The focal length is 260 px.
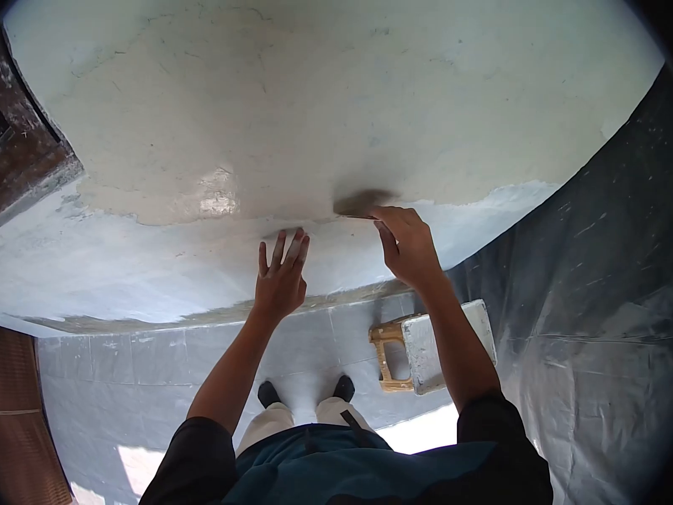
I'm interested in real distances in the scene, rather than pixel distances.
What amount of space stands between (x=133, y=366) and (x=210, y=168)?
1526 mm

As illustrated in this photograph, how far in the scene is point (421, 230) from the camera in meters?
0.322

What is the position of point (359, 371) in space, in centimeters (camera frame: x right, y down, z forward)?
(12.2, 60.6, 122.2)

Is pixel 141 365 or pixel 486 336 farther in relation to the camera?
pixel 141 365

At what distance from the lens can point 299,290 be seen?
0.476 meters

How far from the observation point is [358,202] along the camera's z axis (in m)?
0.386

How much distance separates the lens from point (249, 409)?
1075mm

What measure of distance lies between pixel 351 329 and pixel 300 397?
1.452 ft

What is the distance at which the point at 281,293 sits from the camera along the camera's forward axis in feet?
1.428

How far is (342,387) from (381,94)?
4.183ft

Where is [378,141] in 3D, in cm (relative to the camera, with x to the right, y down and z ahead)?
(4.9, -12.6, 27.2)

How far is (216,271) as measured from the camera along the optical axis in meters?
0.524

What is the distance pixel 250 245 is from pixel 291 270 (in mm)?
87

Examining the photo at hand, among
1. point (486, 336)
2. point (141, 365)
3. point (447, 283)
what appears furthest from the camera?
point (141, 365)

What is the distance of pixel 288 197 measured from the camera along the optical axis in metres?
0.344

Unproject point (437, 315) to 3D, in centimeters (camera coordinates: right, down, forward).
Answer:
(14.2, 8.6, 33.5)

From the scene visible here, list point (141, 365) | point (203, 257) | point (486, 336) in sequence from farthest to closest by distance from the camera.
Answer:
point (141, 365) > point (486, 336) > point (203, 257)

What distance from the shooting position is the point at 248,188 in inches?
12.00

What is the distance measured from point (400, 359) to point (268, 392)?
672 millimetres

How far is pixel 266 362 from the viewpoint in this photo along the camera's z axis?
3.920 ft

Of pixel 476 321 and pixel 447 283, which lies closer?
pixel 447 283

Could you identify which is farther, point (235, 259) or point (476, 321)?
point (476, 321)

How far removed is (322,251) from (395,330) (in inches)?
26.84
